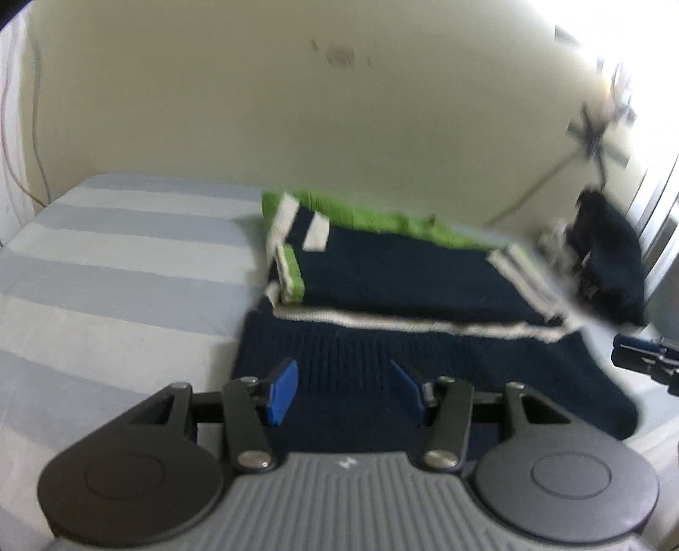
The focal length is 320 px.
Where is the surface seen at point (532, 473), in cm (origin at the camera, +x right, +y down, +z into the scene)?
(4.0, 3.7, 5.1)

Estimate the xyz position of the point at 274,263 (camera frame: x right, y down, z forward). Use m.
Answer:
(-0.064, -0.032, 0.295)

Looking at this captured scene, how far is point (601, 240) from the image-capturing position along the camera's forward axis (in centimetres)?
38.1

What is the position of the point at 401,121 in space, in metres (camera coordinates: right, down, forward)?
(0.087, -0.261, 0.417)

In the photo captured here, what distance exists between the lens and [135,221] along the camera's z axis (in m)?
0.329

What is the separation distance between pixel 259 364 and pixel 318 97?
0.377 m

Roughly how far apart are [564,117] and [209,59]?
59.6 centimetres

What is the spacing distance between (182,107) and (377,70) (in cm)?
28.8

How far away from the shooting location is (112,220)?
1.052ft

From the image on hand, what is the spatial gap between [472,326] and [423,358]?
82 millimetres

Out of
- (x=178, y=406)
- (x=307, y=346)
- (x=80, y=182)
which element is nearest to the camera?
(x=178, y=406)

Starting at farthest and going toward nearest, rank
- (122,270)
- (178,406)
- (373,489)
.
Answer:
(122,270), (178,406), (373,489)

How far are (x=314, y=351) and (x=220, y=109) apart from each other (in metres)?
0.384

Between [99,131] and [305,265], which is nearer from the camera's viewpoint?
[305,265]

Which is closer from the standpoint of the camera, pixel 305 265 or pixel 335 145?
pixel 305 265

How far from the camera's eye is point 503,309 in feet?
1.011

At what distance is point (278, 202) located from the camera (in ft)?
1.162

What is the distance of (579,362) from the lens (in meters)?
0.264

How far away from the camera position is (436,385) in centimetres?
10.6

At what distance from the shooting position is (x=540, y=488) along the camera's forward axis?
46 millimetres

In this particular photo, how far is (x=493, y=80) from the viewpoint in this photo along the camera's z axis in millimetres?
372

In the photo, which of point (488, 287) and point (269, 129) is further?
point (269, 129)

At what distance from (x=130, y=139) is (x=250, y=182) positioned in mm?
224
